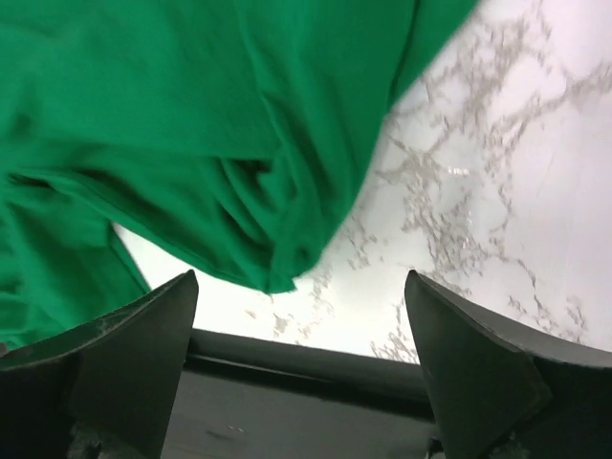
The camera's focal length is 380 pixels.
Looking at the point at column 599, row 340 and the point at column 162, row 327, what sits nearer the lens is the point at column 162, row 327.
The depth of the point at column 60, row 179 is 8.9 inches.
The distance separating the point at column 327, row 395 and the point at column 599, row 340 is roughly 6.2 inches.
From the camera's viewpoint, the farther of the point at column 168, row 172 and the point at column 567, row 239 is the point at column 168, row 172.
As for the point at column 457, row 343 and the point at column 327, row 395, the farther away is the point at column 327, row 395.
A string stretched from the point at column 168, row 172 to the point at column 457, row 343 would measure 7.3 inches.
